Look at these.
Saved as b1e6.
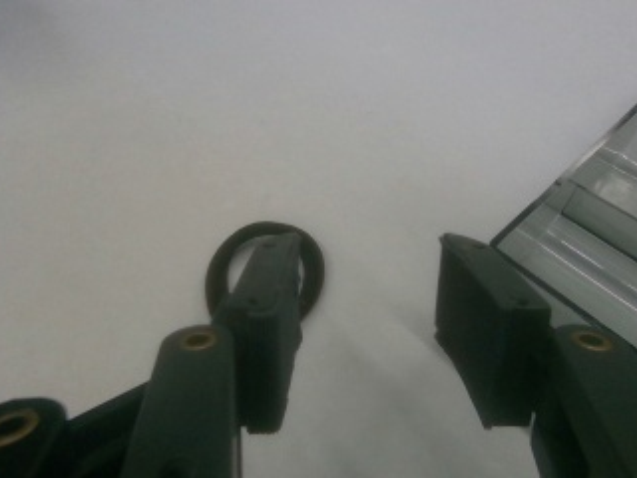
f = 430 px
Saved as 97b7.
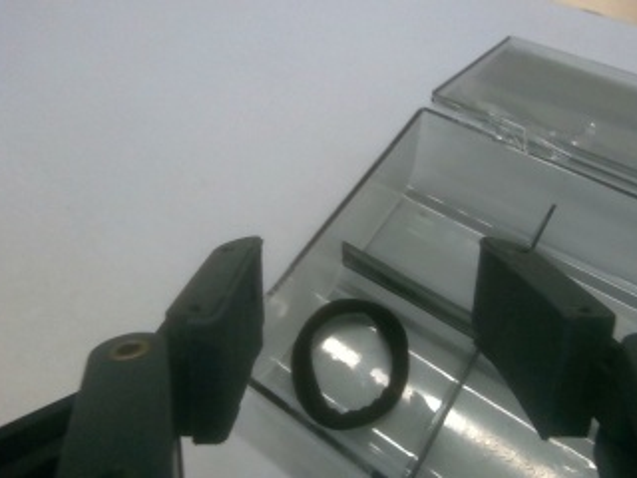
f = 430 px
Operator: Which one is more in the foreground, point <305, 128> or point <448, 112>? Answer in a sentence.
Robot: Weighing point <305, 128> against point <448, 112> for camera distance, the nearer is point <448, 112>.
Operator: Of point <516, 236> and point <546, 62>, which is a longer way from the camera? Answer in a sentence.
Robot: Of the two, point <516, 236> and point <546, 62>, the farther is point <546, 62>.
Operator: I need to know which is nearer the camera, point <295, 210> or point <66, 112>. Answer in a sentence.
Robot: Between point <295, 210> and point <66, 112>, the one more in the foreground is point <295, 210>.
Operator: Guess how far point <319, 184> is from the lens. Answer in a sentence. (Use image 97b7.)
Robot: From the lens, point <319, 184> is about 21.0 cm away.
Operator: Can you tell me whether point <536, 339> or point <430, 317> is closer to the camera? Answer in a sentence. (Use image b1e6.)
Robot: Comparing how far point <536, 339> and point <430, 317> are from the camera, the nearer is point <536, 339>.
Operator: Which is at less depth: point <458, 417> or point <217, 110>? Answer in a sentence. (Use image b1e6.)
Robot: In the depth comparison of point <458, 417> and point <217, 110>, the closer one is point <458, 417>.
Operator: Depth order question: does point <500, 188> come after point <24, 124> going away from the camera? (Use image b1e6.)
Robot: No.
